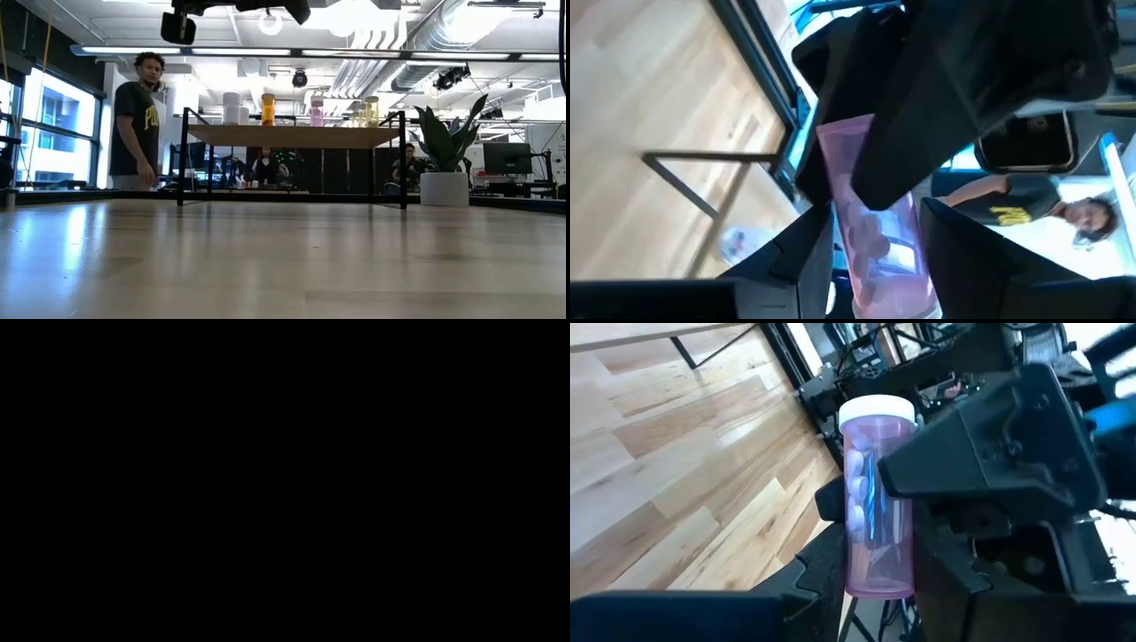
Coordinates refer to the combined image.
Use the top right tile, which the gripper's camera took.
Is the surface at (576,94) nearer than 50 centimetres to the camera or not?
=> Yes
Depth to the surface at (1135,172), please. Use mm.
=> 2693 millimetres
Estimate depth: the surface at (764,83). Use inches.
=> 21.9 inches
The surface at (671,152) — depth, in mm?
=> 389 millimetres
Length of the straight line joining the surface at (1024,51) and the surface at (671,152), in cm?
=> 39.6 centimetres
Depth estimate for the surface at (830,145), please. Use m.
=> 0.097 metres
